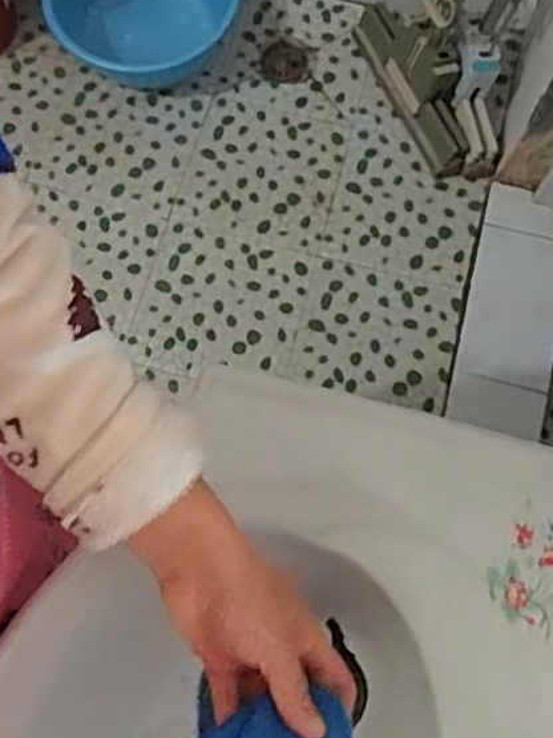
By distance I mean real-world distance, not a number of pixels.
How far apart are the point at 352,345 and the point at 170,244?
412 millimetres

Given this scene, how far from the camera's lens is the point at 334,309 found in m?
1.558

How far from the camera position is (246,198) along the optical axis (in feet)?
5.288

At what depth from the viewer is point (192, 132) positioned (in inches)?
65.08

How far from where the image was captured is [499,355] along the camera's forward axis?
4.992 feet

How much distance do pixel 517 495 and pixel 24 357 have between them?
0.381 meters

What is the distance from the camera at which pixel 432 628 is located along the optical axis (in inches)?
22.84

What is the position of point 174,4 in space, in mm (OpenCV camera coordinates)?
(-224, -803, 1704)

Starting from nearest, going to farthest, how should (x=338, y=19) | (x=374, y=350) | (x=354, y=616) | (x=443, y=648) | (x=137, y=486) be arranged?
(x=137, y=486) → (x=443, y=648) → (x=354, y=616) → (x=374, y=350) → (x=338, y=19)

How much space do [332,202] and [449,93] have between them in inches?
12.66

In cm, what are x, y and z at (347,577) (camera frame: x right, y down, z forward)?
(5.3, 15.6, 61.0)

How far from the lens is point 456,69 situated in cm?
156.7

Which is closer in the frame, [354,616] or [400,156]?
[354,616]

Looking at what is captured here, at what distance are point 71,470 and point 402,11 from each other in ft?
5.160

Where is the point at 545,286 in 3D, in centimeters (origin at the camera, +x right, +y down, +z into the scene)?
(52.0, -16.1, 155.3)

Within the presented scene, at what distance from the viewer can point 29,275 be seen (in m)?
0.403

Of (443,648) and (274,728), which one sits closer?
(274,728)

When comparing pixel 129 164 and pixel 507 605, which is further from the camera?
pixel 129 164

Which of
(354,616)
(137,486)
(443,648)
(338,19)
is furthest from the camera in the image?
(338,19)

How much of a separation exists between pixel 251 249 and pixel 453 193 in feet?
1.426

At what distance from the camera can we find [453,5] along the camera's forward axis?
1.435 meters

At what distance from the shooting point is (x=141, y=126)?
1.638m

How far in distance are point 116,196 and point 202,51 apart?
1.372 ft
